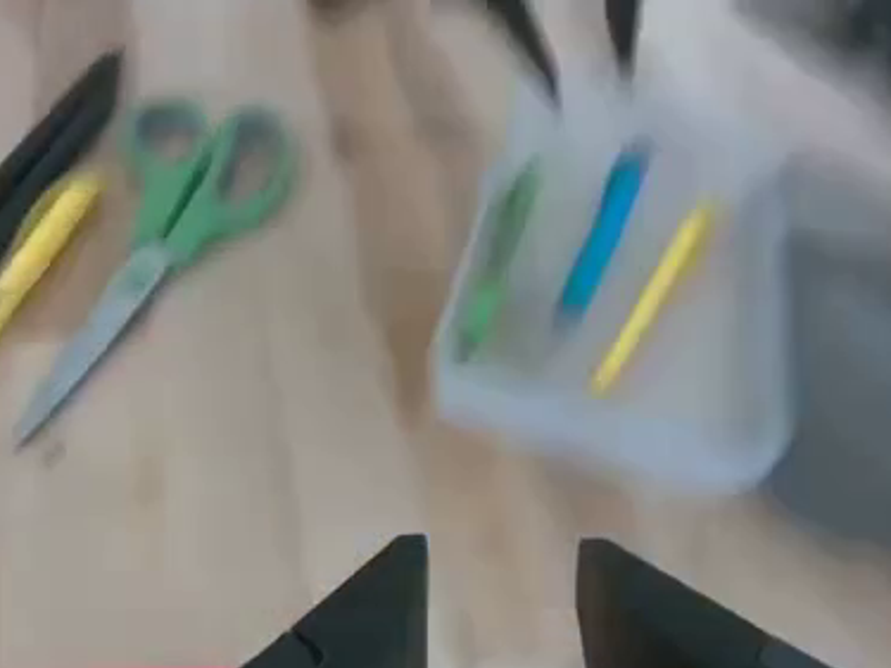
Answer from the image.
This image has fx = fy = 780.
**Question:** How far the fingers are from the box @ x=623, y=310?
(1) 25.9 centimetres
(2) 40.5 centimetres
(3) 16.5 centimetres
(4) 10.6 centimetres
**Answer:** (1)

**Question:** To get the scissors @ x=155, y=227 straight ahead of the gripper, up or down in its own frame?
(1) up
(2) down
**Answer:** (1)

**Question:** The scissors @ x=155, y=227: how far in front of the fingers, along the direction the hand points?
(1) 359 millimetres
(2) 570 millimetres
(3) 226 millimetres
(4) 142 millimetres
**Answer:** (3)

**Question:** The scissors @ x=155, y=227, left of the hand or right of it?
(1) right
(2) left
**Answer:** (2)

